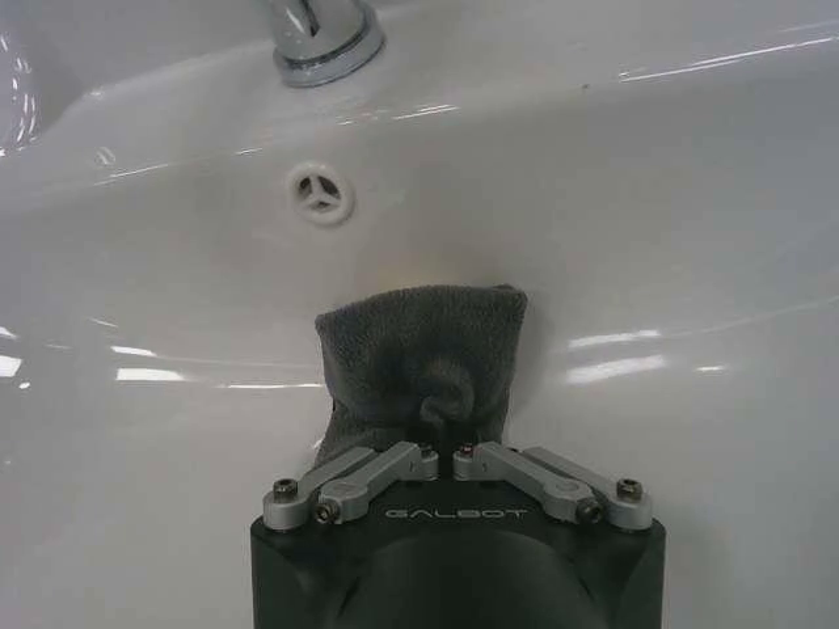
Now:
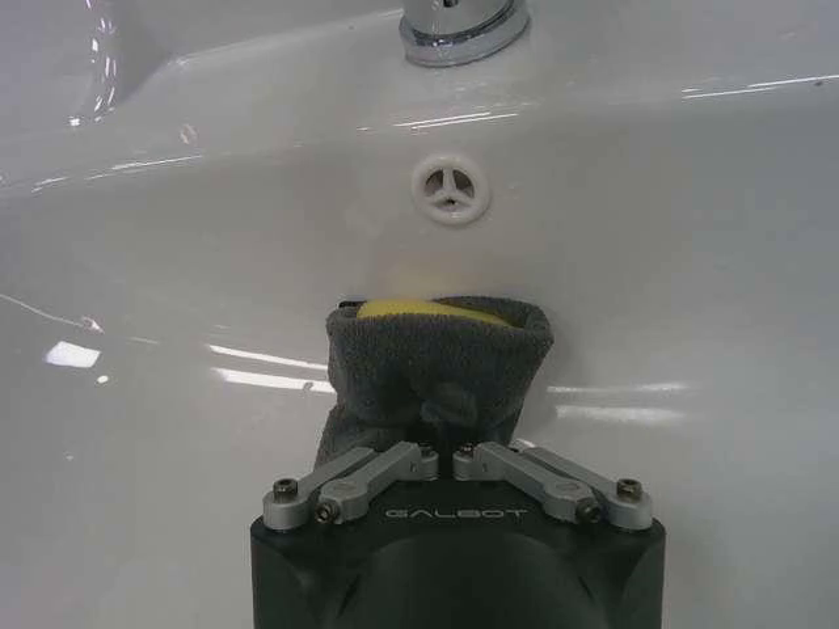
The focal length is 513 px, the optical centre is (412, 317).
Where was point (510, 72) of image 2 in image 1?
[365, 87]
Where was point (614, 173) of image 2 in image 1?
[450, 168]
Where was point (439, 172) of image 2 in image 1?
[307, 179]
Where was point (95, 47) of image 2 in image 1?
[15, 86]
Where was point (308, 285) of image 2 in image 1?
[218, 289]
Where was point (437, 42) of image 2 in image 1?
[305, 65]
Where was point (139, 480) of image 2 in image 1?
[79, 483]
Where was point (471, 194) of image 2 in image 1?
[337, 196]
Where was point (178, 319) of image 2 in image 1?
[108, 330]
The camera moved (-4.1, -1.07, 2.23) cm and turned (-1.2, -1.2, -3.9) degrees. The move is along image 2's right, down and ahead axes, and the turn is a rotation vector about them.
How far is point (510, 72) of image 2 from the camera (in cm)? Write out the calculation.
Same point in image 1: (365, 87)
Lens distortion: small
With the camera's turn undone = (365, 87) rotated by (1.2, 1.2, 3.9) degrees = (392, 72)
Parallax in x = 392 − 510 = -118 px
Pixels from centre = 392 − 412 = -20 px
Depth = (focal length × move right − pixels from centre × move ahead) / parallax = (513 × (-4.1) − (-20) × 2.23) / (-118) = (-2103.3 − (-44.6)) / (-118) = -2058.7 / (-118) = 17.4 cm
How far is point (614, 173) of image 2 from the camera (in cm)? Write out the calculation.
Same point in image 1: (450, 168)
Lens distortion: small
With the camera's turn undone = (450, 168) rotated by (1.2, 1.2, 3.9) degrees = (472, 159)
Parallax in x = 472 − 614 = -142 px
Pixels from centre = 472 − 412 = 60 px
Depth = (focal length × move right − pixels from centre × move ahead) / parallax = (513 × (-4.1) − 60 × 2.23) / (-142) = (-2103.3 − 133.8) / (-142) = -2237.1 / (-142) = 15.8 cm
